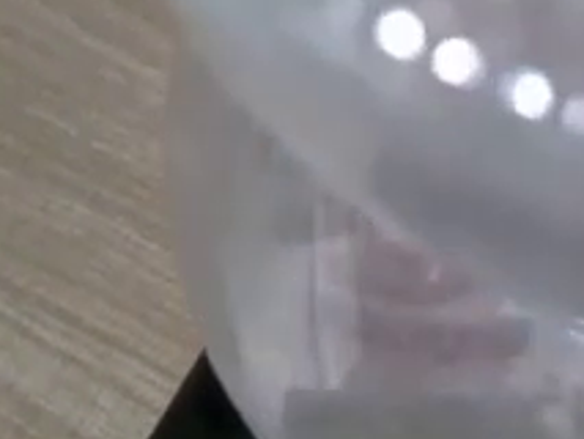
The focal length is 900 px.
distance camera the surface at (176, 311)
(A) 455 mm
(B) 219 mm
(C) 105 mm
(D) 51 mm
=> (B)
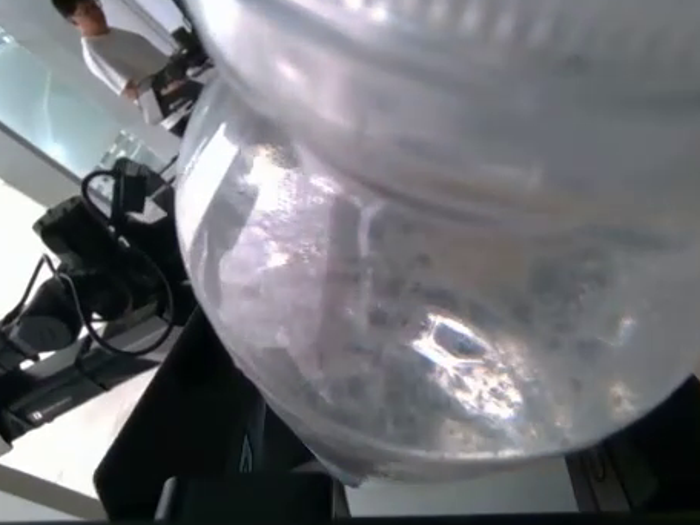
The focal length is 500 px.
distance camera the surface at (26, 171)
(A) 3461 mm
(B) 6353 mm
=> (A)
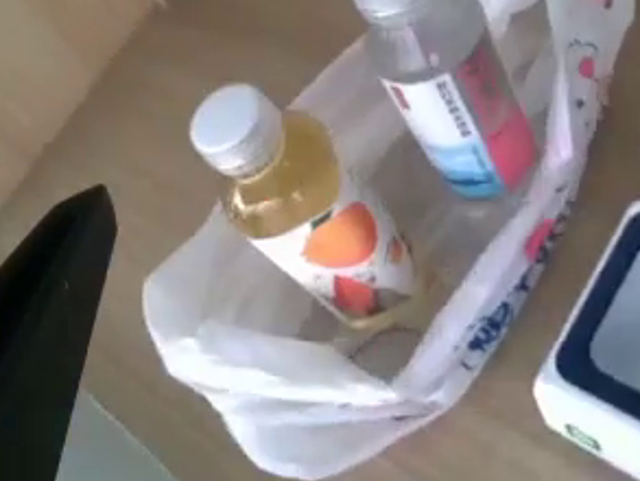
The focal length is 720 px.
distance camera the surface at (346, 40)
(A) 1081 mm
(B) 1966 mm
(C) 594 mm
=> (C)
